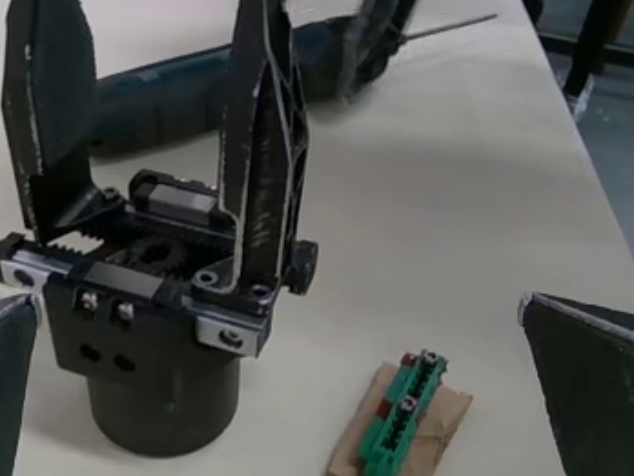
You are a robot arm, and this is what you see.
Q: Work out how far the spot at pixel (392, 434) is from the camera's viewpoint. Answer in a sentence.
A: The distance between the lens and the spot at pixel (392, 434) is 21.0 centimetres.
Q: Distance, the spot at pixel (93, 203) to the spot at pixel (348, 95)? Answer in a sentence.
A: The spot at pixel (348, 95) lies at a distance from the spot at pixel (93, 203) of about 20.9 centimetres.
Q: The spot at pixel (348, 95) and the spot at pixel (286, 126): which one is nearer to the camera? Answer in a sentence.
A: Of the spot at pixel (348, 95) and the spot at pixel (286, 126), the shallower in depth is the spot at pixel (286, 126).
